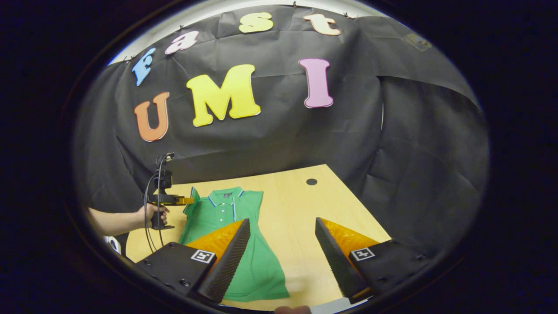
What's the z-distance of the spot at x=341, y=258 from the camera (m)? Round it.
That's 0.07 meters.
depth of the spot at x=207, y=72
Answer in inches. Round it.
It's about 19 inches away.
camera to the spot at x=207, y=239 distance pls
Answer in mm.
I'd estimate 93 millimeters.
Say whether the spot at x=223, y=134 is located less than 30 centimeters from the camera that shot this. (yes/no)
no
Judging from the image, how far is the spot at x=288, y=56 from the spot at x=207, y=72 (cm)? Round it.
Estimated: 42 centimeters.
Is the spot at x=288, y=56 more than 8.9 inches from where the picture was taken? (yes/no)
yes
